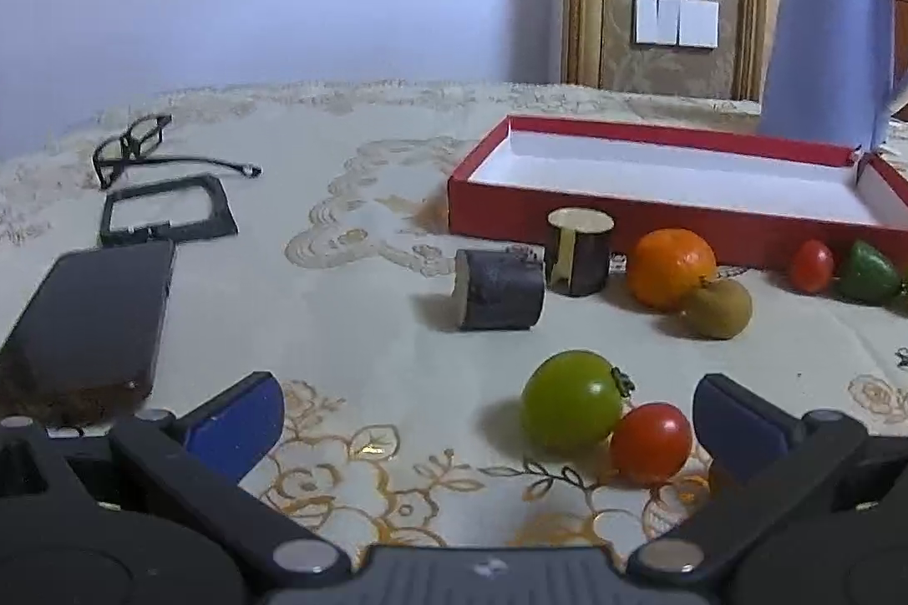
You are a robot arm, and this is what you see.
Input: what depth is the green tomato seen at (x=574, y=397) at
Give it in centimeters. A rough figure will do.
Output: It's about 19cm away.
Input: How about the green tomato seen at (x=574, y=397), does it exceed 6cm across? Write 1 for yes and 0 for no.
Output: 0
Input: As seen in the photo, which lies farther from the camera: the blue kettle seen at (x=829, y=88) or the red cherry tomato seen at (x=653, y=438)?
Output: The blue kettle is the farther one.
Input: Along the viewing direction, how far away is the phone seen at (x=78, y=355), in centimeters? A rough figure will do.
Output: That's 21cm.
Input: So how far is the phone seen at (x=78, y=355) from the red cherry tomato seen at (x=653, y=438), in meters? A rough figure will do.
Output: About 0.22m, straight-line.
